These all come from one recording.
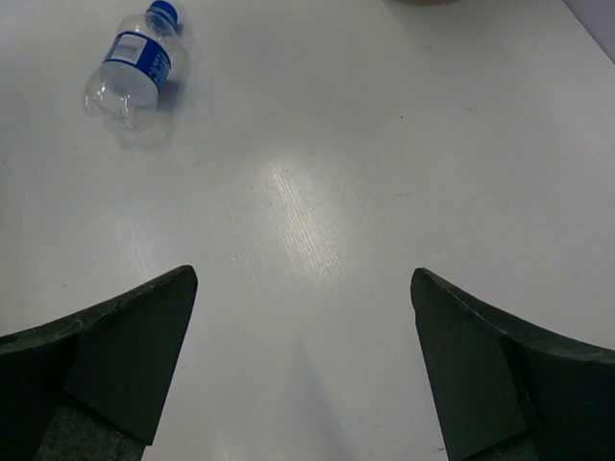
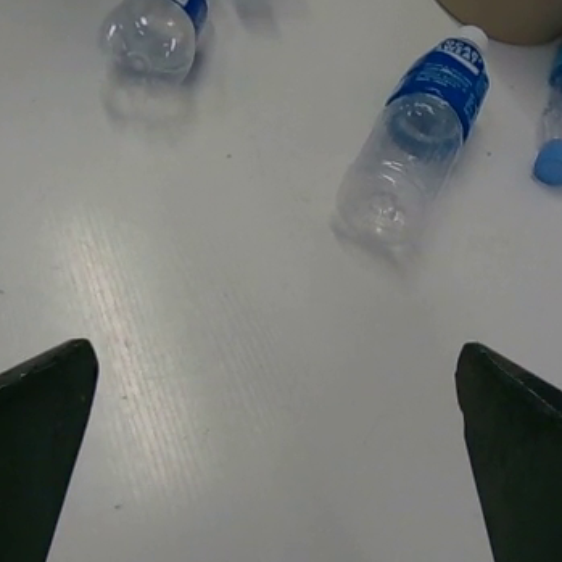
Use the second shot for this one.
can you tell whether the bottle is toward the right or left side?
right

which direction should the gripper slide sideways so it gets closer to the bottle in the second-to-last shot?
left

